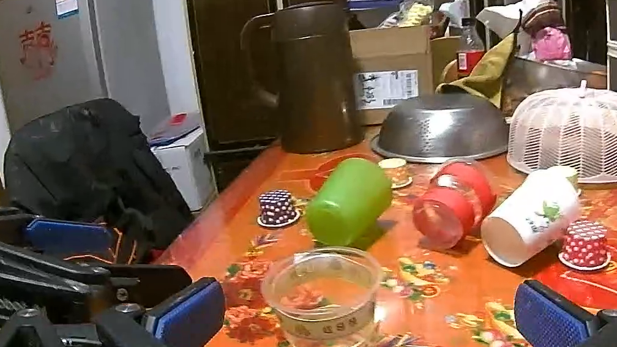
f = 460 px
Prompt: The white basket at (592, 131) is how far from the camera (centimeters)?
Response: About 52.8 cm.

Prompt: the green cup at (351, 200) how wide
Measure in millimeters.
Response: About 65 mm.

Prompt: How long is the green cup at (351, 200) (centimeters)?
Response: About 10.0 cm.

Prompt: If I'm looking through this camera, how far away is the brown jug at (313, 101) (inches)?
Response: About 30.1 in.

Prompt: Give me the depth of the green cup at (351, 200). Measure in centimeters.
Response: About 44.2 cm.

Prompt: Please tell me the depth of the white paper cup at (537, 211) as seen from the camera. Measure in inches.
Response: About 14.7 in.

